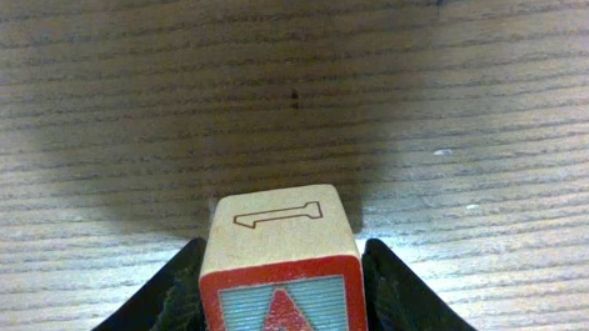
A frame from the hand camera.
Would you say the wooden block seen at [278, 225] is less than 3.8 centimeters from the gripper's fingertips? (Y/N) Y
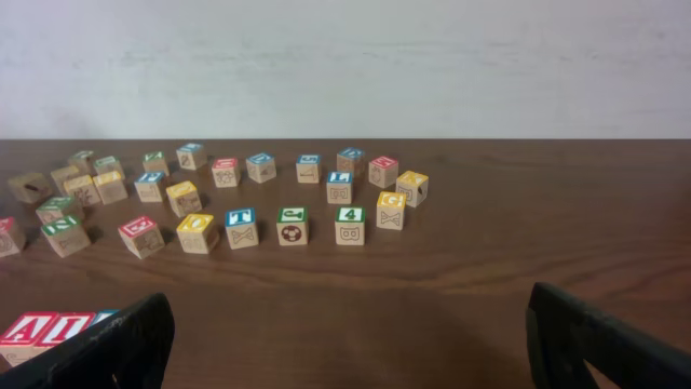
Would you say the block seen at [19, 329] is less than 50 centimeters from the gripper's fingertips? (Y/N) Y
